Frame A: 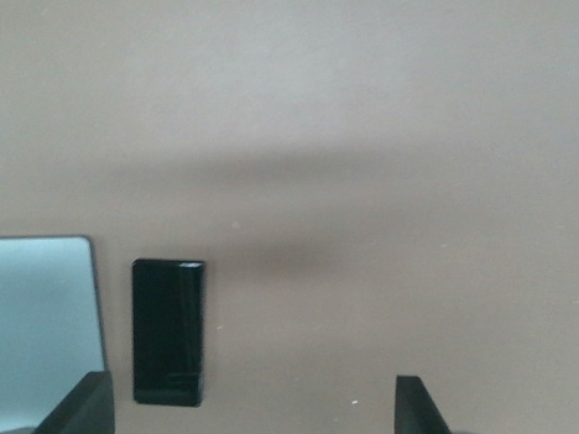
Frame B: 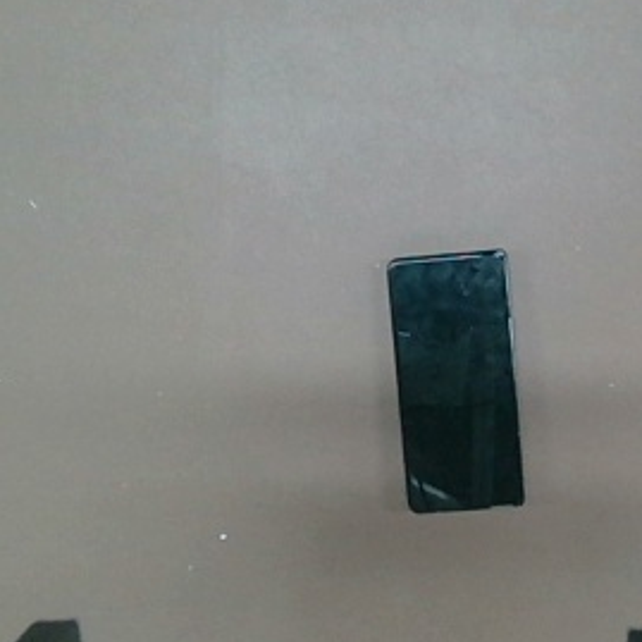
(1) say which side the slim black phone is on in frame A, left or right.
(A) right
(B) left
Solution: (B)
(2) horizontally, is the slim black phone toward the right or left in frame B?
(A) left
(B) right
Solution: (B)
